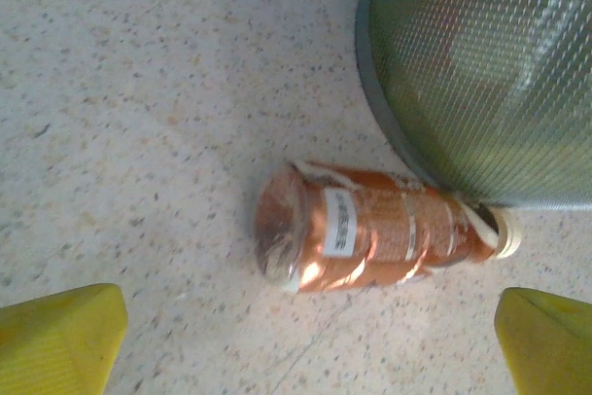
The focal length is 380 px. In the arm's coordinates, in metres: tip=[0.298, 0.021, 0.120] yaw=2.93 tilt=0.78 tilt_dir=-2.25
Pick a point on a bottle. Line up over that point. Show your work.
Bottle: at (372, 240)
Spot straight below the gripper: (223, 275)
Error right in the image ≈ 0.050 m
Error up in the image ≈ 0.017 m
Image right, in the arm's axes = (cos(yaw), sin(yaw)) = (cos(2.93), sin(2.93)) = (-0.978, 0.210)
Image up, in the arm's axes = (-sin(yaw), cos(yaw)) = (-0.210, -0.978)
Move = error right × image right + error up × image up = 0.050 × (-0.978, 0.210) + 0.017 × (-0.210, -0.978) = (-0.052, -0.006) m
Target = tip + move = (0.298, 0.021) + (-0.052, -0.006) = (0.246, 0.015) m
Length of the move = √((-0.052)² + (-0.006)²) = 0.052 m
Lined up before moving (within 0.02 m)? 0.052 ≥ 0.02, so no
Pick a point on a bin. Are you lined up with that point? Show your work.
Bin: at (499, 60)
Spot straight below the gripper: (223, 275)
Error right in the image ≈ 0.096 m
Error up in the image ≈ 0.093 m
Image right, in the arm's axes = (cos(yaw), sin(yaw)) = (cos(2.93), sin(2.93)) = (-0.978, 0.210)
Image up, in the arm's axes = (-sin(yaw), cos(yaw)) = (-0.210, -0.978)
Move = error right × image right + error up × image up = 0.096 × (-0.978, 0.210) + 0.093 × (-0.210, -0.978) = (-0.113, -0.071) m
Target = tip + move = (0.298, 0.021) + (-0.113, -0.071) = (0.185, -0.050) m
Length of the move = √((-0.113)² + (-0.071)²) = 0.133 m
Lined up (within 0.02 m)? 0.133 ≥ 0.02, so no
